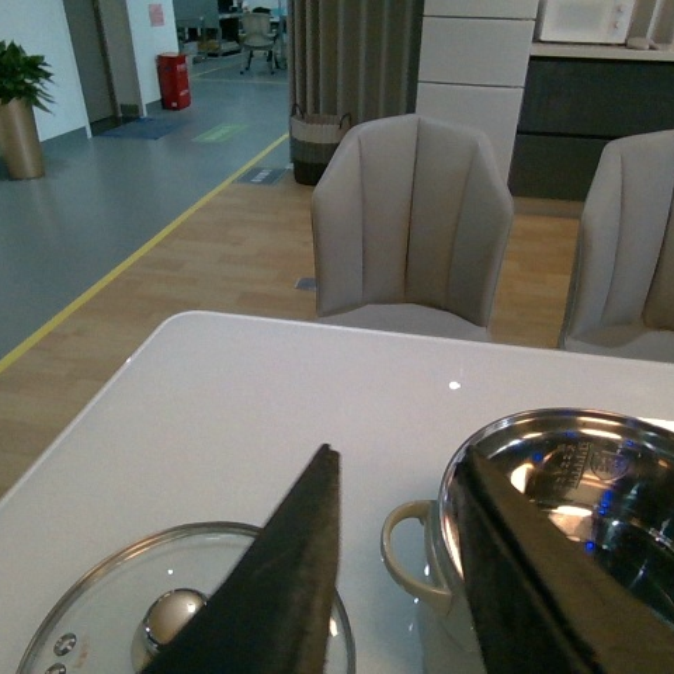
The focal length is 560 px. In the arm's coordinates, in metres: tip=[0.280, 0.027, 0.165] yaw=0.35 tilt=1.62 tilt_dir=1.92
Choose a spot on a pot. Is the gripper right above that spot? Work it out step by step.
Pot: pixel (626, 518)
Spot straight below the gripper: below the picture
Error right in the picture ≈ 0.215 m
Error up in the picture ≈ 0.236 m
Picture right, in the arm's axes = (cos(yaw), sin(yaw)) = (cos(0.35), sin(0.35)) = (0.939, 0.343)
Picture up, in the arm's axes = (-sin(yaw), cos(yaw)) = (-0.343, 0.939)
Move = error right × picture right + error up × picture up = 0.215 × (0.939, 0.343) + 0.236 × (-0.343, 0.939) = (0.121, 0.295) m
Goal = tip + move = (0.280, 0.027) + (0.121, 0.295) = (0.401, 0.322) m
Distance to move = √(0.121² + 0.295²) = 0.319 m
Lined up (within 0.02 m)? 0.319 ≥ 0.02, so no
